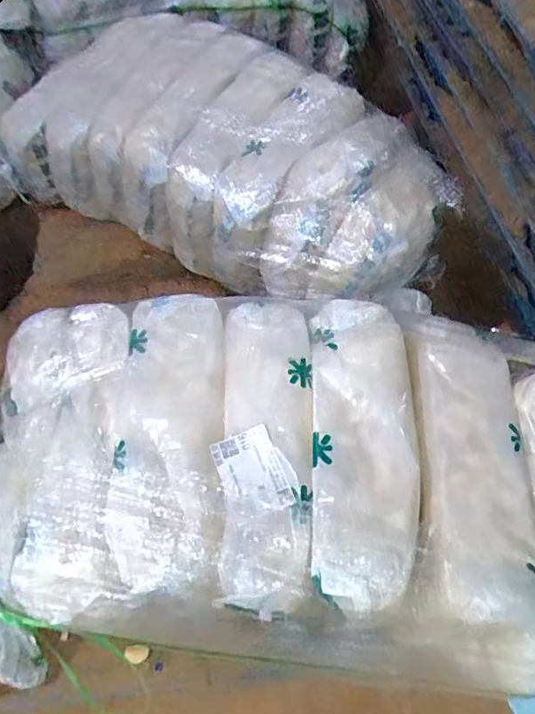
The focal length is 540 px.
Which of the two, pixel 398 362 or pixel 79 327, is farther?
pixel 79 327

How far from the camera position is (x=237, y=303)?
0.532 m

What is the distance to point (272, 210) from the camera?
2.029 ft

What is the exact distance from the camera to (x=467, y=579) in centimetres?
39.9

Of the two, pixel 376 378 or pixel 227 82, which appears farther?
pixel 227 82

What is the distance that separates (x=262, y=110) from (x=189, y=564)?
0.535m

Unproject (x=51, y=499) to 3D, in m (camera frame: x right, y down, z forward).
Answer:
(-0.172, 0.114, 0.440)

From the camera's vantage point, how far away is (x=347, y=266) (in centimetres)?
61.4

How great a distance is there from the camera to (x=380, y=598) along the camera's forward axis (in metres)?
0.394

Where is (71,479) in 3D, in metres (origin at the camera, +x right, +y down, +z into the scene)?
(-0.159, 0.100, 0.446)

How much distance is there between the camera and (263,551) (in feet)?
1.332

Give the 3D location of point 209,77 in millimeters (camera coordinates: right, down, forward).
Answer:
(-74, -360, 686)

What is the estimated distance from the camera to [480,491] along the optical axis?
43.9cm

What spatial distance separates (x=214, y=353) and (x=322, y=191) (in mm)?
242

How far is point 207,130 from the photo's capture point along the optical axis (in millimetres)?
628

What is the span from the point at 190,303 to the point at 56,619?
0.289 meters

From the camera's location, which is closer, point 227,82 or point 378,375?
point 378,375

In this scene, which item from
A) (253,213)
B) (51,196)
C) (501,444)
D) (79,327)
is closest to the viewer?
(501,444)

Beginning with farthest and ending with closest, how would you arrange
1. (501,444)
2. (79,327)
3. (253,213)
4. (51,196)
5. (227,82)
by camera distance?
(51,196), (227,82), (253,213), (79,327), (501,444)

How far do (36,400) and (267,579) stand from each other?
10.36 inches

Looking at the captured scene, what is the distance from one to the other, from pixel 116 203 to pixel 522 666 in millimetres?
706

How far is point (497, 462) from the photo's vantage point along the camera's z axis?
44.9 cm

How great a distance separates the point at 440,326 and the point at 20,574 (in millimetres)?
411
